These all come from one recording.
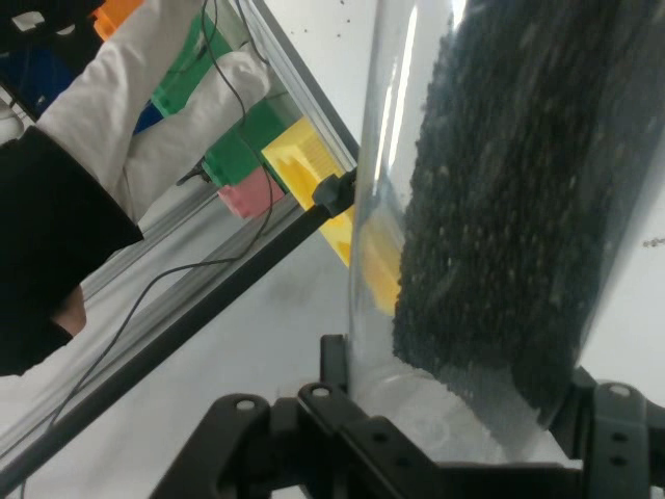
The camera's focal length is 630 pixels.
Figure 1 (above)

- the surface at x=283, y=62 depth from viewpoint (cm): 71
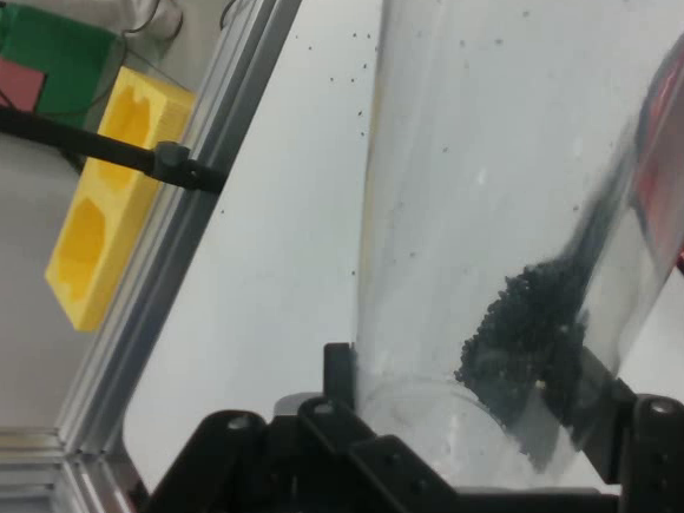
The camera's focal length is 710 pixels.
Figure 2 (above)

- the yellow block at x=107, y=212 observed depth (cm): 84
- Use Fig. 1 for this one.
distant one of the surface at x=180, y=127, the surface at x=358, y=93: surface at x=180, y=127
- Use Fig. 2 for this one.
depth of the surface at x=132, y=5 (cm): 190
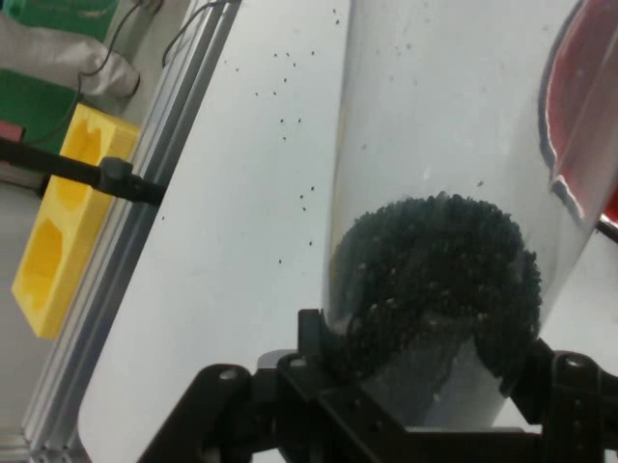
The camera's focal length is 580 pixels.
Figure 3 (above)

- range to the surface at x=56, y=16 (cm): 196
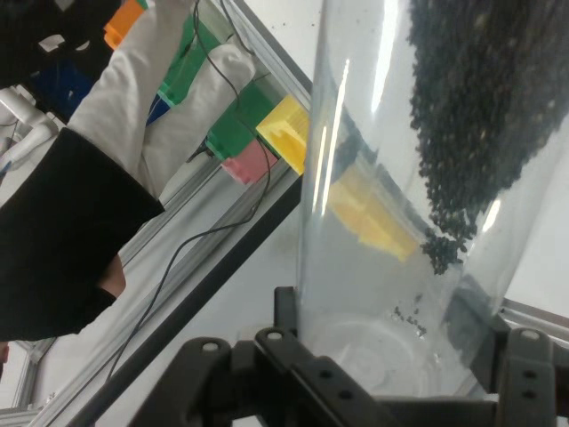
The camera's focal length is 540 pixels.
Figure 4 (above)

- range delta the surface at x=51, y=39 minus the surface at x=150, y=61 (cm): -66
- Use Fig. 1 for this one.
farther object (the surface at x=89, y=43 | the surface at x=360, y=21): surface at x=89, y=43
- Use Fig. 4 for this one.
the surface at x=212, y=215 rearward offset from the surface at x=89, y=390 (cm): 62
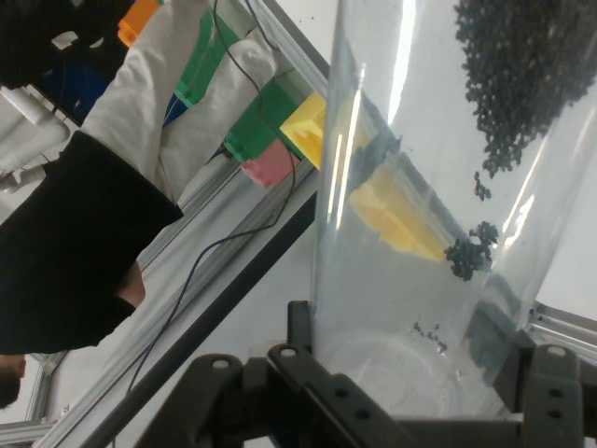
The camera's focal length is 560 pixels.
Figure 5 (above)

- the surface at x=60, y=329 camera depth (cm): 165
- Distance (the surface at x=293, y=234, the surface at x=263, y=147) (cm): 170
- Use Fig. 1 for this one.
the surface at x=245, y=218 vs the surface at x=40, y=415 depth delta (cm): 38
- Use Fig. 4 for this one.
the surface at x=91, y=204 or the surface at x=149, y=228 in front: surface at x=91, y=204
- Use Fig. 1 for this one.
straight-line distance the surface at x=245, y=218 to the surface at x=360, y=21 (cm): 208
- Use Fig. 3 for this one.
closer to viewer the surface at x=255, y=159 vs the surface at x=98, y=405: surface at x=255, y=159
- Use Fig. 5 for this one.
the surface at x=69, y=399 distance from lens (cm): 243
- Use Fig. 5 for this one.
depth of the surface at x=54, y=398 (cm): 266
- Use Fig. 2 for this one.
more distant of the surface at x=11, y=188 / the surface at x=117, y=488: surface at x=11, y=188
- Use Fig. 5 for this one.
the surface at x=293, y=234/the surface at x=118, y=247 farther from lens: surface at x=118, y=247
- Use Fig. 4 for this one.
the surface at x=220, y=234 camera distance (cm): 225
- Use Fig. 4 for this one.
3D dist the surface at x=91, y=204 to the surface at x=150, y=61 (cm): 56
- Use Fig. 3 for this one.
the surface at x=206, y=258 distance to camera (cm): 52
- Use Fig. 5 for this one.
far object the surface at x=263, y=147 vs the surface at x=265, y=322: surface at x=263, y=147
